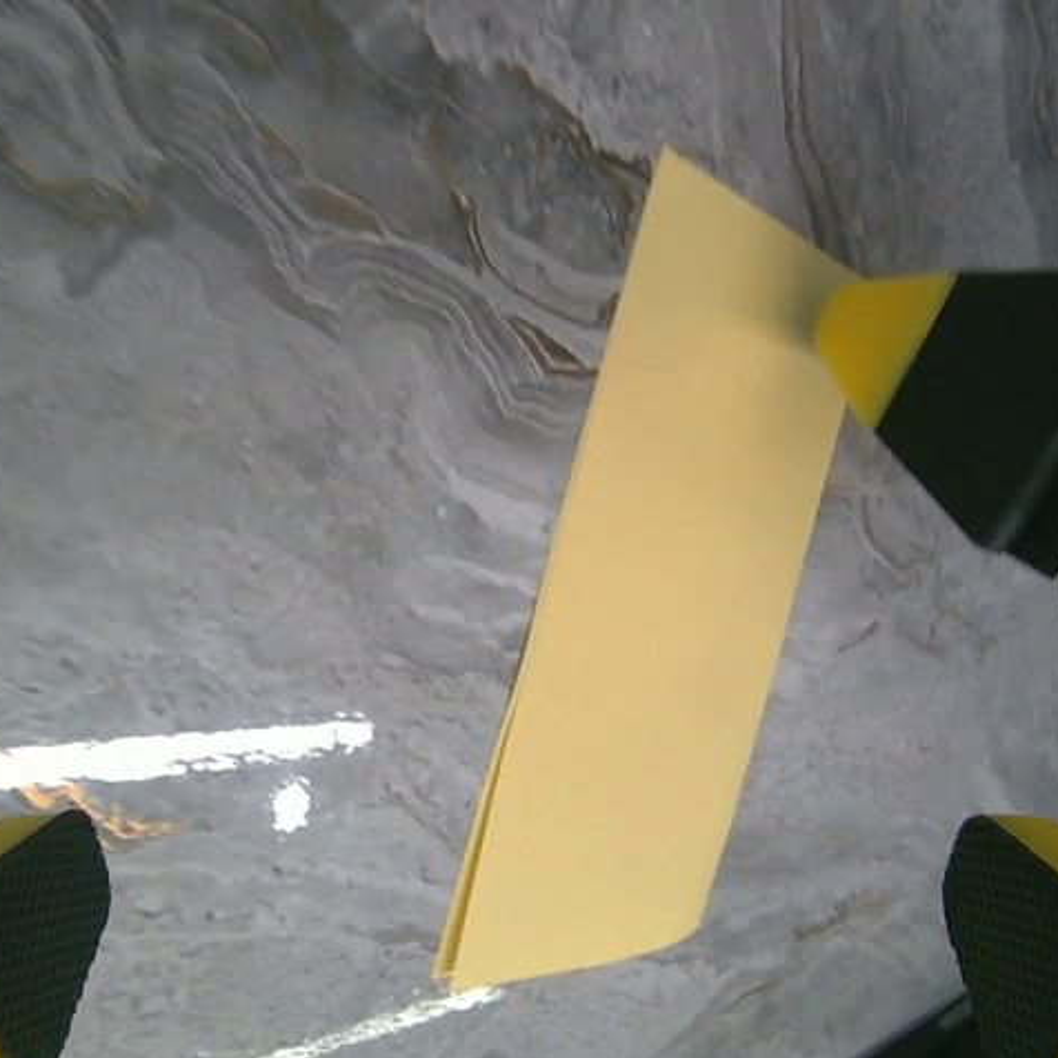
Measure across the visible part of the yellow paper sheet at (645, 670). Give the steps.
True span ≈ 19.7 cm
Endpoints: (562, 971), (770, 221)
Span in the image = √((770 - 562)² + (971 - 221)²) = 778 px
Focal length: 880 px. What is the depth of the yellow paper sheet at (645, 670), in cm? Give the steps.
Depth = focal length · true span / span in the image = 880 · 19.7 / 778 = 22.3 cm
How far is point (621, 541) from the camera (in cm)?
20.2
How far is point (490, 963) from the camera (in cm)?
21.0
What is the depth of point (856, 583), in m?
0.27
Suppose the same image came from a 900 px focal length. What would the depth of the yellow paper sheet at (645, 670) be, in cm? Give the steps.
Depth = focal length · true span / span in the image = 900 · 19.7 / 778 = 22.8 cm
